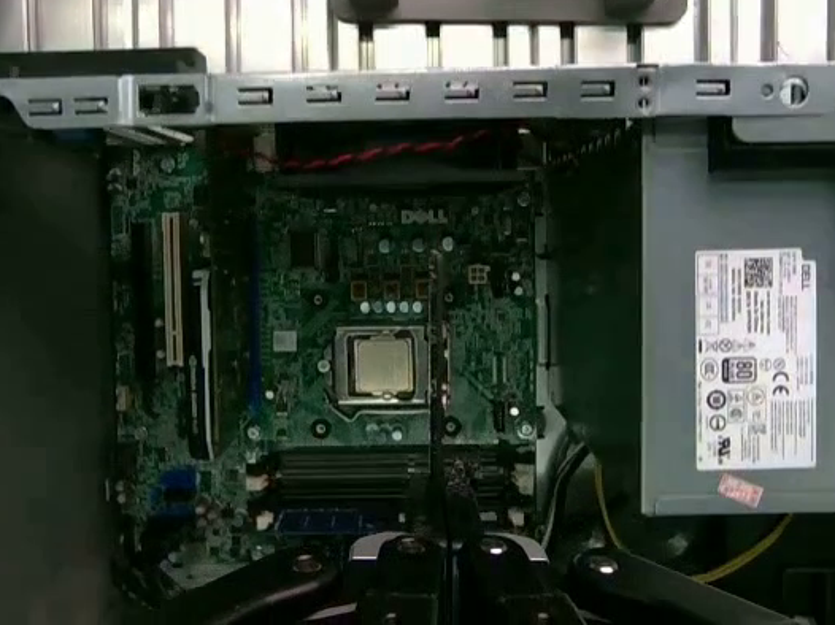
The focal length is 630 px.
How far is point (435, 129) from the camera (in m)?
0.21
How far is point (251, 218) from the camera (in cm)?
35.0
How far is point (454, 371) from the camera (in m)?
0.36
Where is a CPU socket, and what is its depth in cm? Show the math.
Location: (381, 362)
Edges: (380, 327), (380, 410)
Apparent size = 410 - 327 = 83 px
True size ~ 4.8 cm
Distance from the camera = focal length * true size / apparent size = 630 * 4.8 / 83 = 36.4 cm
